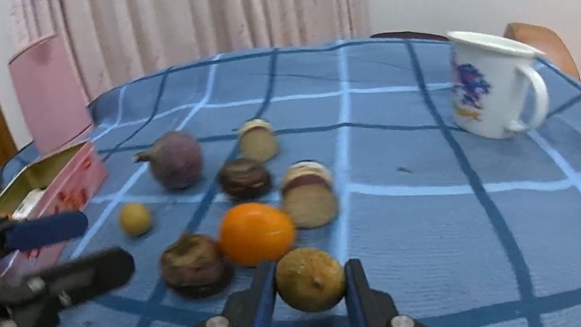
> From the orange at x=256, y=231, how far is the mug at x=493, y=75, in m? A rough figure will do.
approximately 0.24 m
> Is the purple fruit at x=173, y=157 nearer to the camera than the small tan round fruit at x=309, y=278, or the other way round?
the small tan round fruit
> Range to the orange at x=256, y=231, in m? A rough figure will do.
approximately 0.15 m
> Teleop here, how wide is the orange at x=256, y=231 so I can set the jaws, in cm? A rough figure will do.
approximately 4 cm
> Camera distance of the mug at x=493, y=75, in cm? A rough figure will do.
approximately 21 cm
